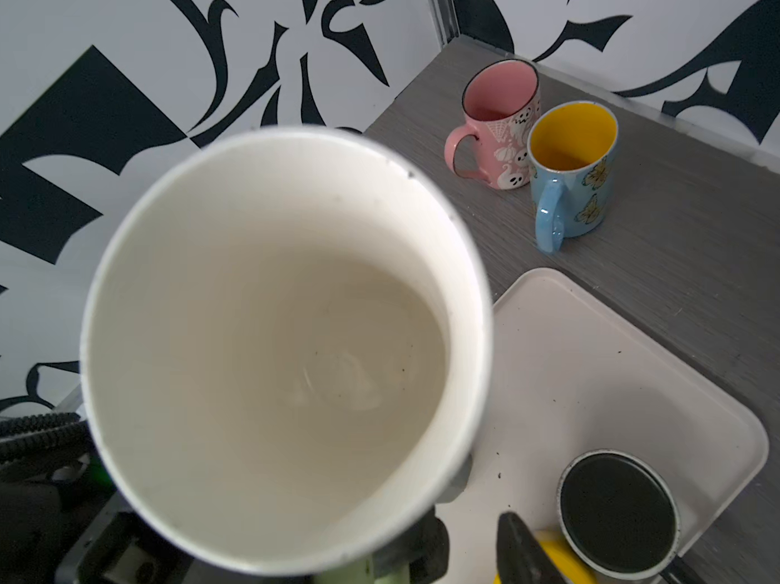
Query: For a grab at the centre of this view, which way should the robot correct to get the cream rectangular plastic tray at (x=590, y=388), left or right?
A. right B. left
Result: A
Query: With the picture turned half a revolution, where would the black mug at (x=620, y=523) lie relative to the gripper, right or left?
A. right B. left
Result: B
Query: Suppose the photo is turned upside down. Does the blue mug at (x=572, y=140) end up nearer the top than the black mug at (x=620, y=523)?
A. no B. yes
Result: A
